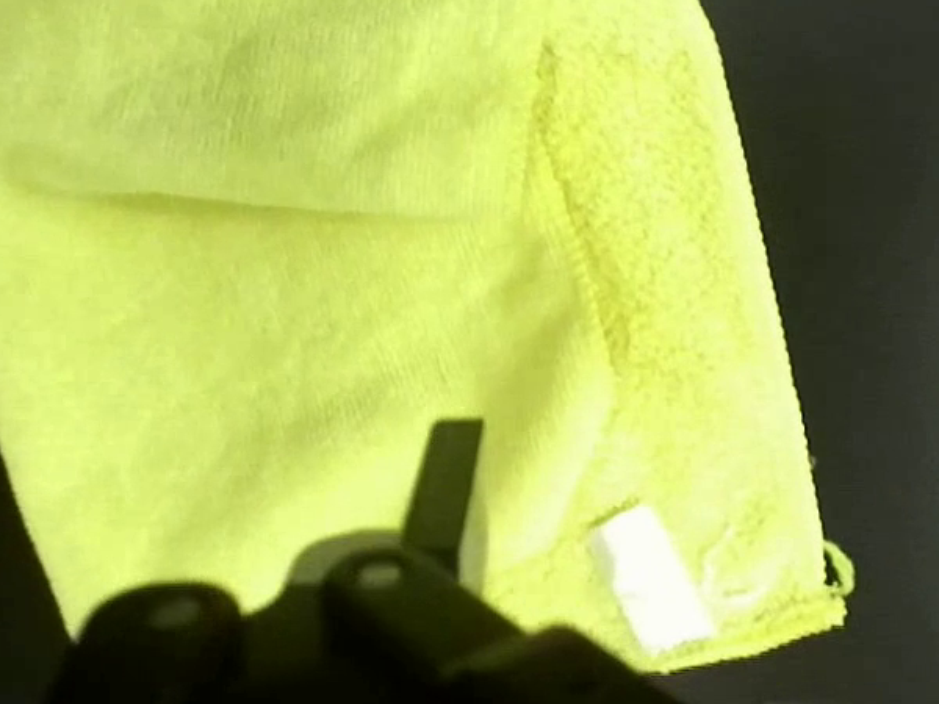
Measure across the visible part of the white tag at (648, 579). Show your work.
Physical span: about 3.7 cm
Edge pixels: (617, 517), (681, 644)
Span in pixels = sqrt((681 - 617)^2 + (644 - 517)^2) = 142 px
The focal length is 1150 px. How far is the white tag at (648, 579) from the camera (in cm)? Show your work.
Depth = focal length * physical span / span in pixels = 1150 * 3.7 / 142 = 30.0 cm
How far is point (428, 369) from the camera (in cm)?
28.0
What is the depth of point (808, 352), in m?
0.287
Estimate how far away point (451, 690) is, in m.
0.093
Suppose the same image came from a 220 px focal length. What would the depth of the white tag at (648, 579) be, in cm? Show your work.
Depth = focal length * physical span / span in pixels = 220 * 3.7 / 142 = 5.7 cm
